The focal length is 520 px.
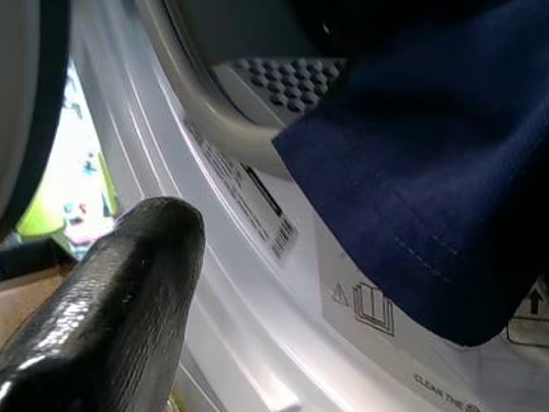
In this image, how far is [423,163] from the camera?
3.22 inches

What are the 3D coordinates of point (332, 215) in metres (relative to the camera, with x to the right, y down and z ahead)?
(0.011, 0.002, 0.101)

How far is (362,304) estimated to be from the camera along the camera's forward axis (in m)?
0.166

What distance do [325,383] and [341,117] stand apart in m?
0.122

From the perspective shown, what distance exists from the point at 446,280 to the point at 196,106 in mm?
155

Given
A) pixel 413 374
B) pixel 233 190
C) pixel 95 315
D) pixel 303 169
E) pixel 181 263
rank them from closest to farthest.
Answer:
pixel 95 315 → pixel 181 263 → pixel 303 169 → pixel 413 374 → pixel 233 190

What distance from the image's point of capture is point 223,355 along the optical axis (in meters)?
0.235

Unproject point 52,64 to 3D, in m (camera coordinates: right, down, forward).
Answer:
(-0.103, -0.066, 0.249)

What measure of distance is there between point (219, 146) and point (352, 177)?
111 mm

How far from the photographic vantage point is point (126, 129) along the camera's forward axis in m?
0.267

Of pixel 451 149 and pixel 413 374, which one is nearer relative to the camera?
pixel 451 149

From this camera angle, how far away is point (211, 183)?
0.779 ft

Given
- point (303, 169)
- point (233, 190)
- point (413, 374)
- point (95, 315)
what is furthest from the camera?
point (233, 190)

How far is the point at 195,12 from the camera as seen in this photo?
24.6cm

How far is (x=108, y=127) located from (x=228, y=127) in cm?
10.6

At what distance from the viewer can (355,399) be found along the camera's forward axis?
0.594 ft

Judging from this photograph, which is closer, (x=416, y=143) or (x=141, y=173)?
(x=416, y=143)

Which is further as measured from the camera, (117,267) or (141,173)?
(141,173)

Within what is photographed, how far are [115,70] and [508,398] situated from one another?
0.719 feet

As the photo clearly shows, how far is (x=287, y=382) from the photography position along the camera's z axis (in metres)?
0.208

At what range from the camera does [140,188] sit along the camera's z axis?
272mm

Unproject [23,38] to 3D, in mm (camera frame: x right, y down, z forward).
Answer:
(-110, -73, 236)

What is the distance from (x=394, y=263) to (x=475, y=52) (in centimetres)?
3.7
